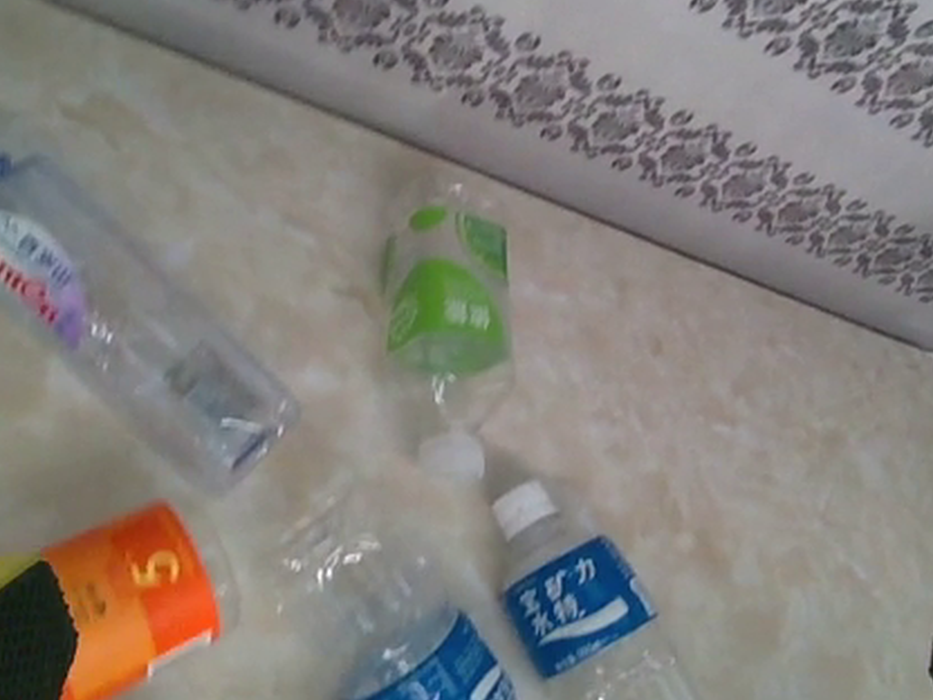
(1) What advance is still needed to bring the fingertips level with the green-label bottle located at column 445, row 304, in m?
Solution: Looks like 0.323 metres.
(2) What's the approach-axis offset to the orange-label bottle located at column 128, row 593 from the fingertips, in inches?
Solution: The orange-label bottle located at column 128, row 593: 6.1 inches.
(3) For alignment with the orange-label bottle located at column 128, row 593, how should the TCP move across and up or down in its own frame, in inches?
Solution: Move the gripper 5.0 inches to the left and 6.1 inches down.
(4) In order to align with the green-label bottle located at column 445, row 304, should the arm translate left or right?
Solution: I'd say left.
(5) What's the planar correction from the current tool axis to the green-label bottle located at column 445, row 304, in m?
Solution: The alignment correction needed for the green-label bottle located at column 445, row 304 in the gripper's own frame is 0.027 metres to the left and 0.130 metres down.
